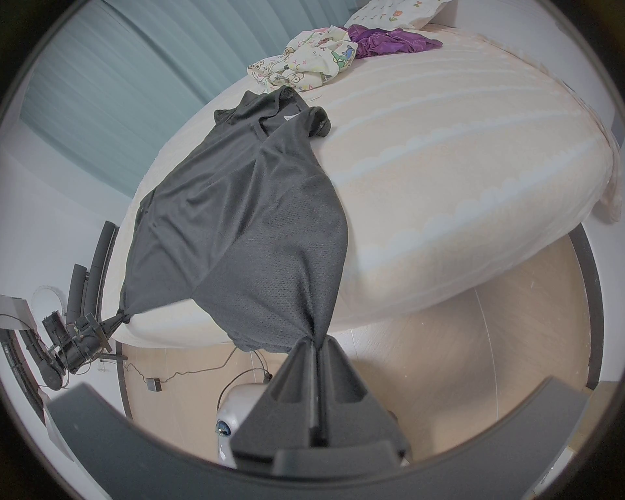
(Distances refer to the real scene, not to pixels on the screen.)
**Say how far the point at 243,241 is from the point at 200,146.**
367 mm

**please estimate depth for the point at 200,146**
326 mm

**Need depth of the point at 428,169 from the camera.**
114 mm

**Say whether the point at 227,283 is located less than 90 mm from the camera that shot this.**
no

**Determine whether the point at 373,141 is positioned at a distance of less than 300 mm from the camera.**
yes

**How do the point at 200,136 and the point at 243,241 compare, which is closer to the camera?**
the point at 243,241

